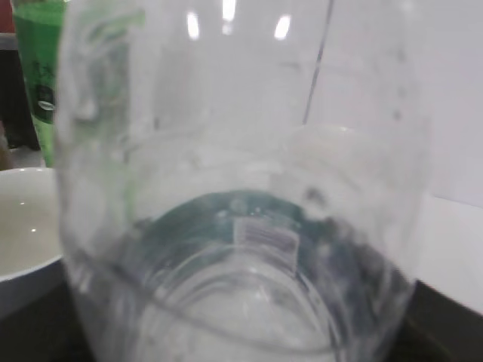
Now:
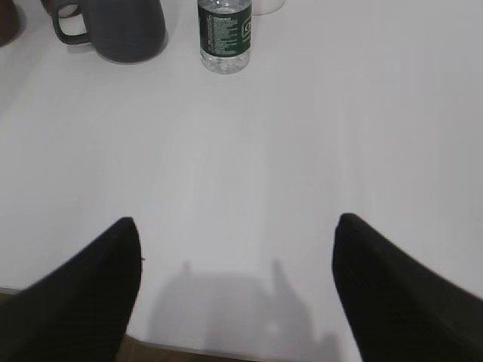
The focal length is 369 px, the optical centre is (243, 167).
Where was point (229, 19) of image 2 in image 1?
out of view
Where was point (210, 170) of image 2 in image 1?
out of view
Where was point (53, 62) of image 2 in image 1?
out of view
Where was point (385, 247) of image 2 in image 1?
on the gripper
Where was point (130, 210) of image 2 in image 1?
out of view
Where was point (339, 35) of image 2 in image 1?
out of view
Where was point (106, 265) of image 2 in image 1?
on the gripper
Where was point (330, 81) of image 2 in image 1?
out of view
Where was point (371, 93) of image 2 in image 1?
out of view
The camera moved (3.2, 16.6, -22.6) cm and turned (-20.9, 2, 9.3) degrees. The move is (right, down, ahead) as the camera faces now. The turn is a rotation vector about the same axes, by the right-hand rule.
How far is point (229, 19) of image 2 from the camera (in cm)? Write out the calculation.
Match in image 1: out of view, so can't triangulate
Depth by eye ≈ 34.7 cm
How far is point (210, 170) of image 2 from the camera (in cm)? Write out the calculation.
Match in image 1: out of view, so can't triangulate
Depth by eye ≈ 32.8 cm
